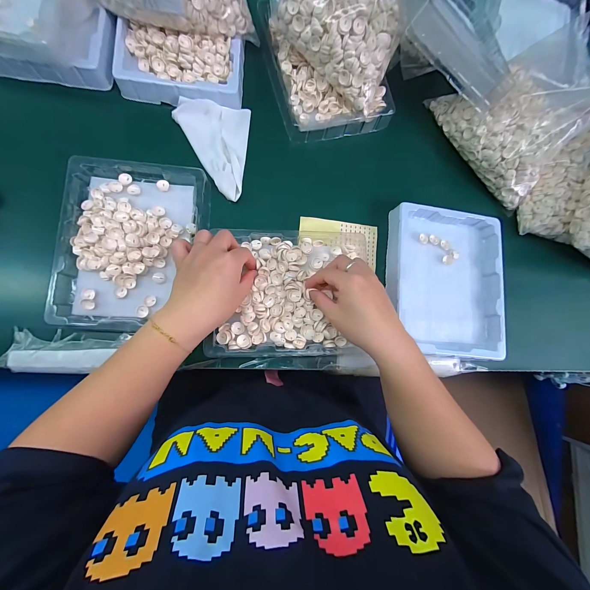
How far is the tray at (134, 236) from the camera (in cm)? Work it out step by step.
Edge pixels: (143, 162), (116, 330)
Actual size ≈ 22.1 cm
Apparent size = √((143 - 116)² + (330 - 162)²) = 170 px
Focal length ≈ 260 px
Depth = focal length · actual size / apparent size = 260 · 22.1 / 170 = 33.8 cm
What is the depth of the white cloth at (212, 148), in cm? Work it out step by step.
Edge pixels: (228, 107), (228, 200)
Actual size ≈ 13.5 cm
Apparent size = 200 - 107 = 93 px
Depth = focal length · actual size / apparent size = 260 · 13.5 / 93 = 37.7 cm
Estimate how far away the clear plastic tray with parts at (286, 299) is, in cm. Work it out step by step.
Edge pixels: (203, 342), (345, 342)
Actual size ≈ 19.9 cm
Apparent size = 345 - 203 = 142 px
Depth = focal length · actual size / apparent size = 260 · 19.9 / 142 = 36.4 cm
